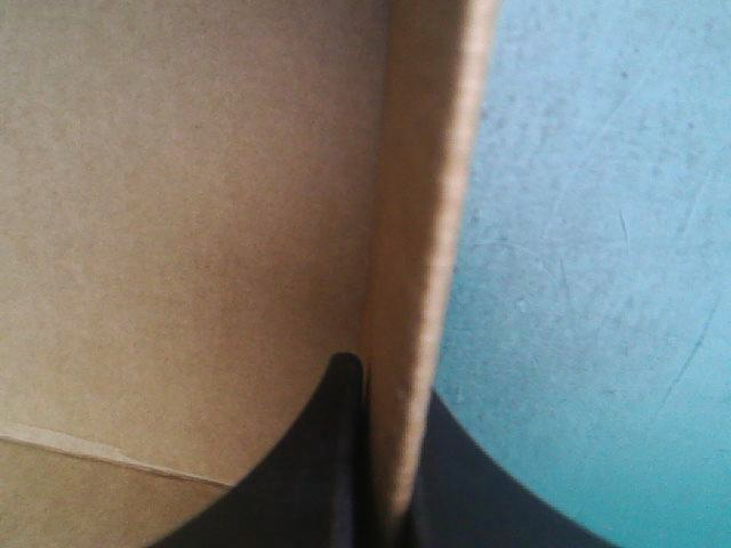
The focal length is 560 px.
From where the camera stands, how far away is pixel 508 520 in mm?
64

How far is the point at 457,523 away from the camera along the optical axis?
0.06 m

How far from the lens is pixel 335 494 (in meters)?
0.07

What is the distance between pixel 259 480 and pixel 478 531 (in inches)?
1.13

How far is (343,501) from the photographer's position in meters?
0.07

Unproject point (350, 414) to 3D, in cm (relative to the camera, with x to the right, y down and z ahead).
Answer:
(-0.2, 2.7, 9.2)

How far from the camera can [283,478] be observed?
7.4cm

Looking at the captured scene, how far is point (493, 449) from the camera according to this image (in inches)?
7.62

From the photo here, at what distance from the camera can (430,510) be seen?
6.6cm

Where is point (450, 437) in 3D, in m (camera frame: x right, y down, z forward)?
(0.013, 0.029, 0.086)

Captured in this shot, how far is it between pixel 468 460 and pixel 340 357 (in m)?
0.04

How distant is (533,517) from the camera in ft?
0.21

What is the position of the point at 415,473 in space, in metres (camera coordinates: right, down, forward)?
(0.007, 0.030, 0.076)

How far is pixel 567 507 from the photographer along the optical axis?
0.655 ft
